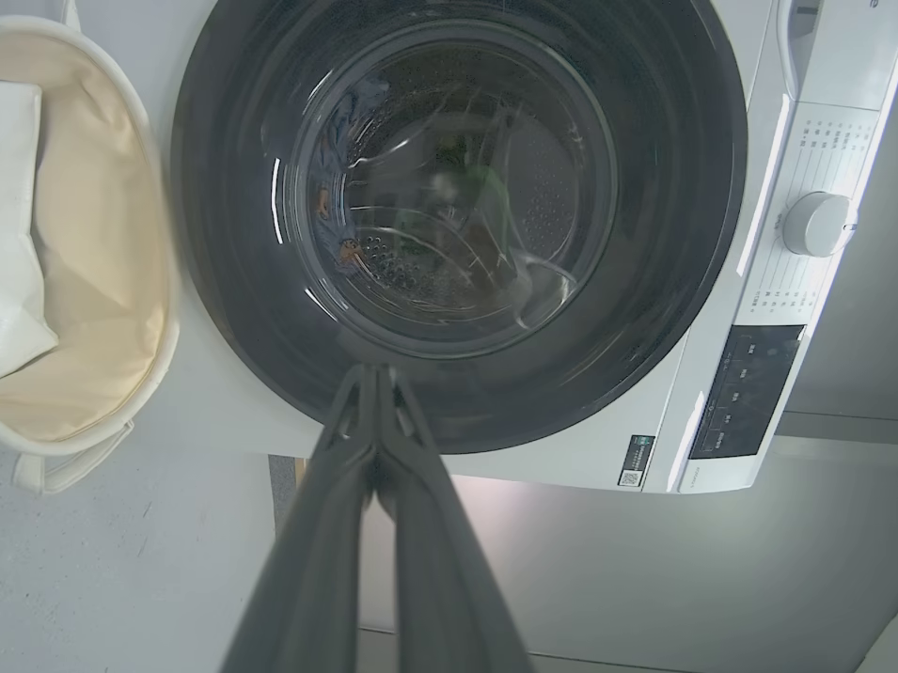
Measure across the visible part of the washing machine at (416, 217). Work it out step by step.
Real size ~ 60.2 cm
Edge pixels: (172, 199), (841, 250)
Apparent size = sqrt((841 - 172)**2 + (250 - 199)**2) = 671 px
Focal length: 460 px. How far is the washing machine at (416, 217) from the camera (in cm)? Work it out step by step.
Depth = focal length * real size / apparent size = 460 * 60.2 / 671 = 41.3 cm
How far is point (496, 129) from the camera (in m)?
0.427
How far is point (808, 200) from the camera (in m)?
0.385
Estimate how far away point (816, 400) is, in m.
1.293
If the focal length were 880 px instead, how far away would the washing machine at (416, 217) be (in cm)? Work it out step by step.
Depth = focal length * real size / apparent size = 880 * 60.2 / 671 = 79.0 cm
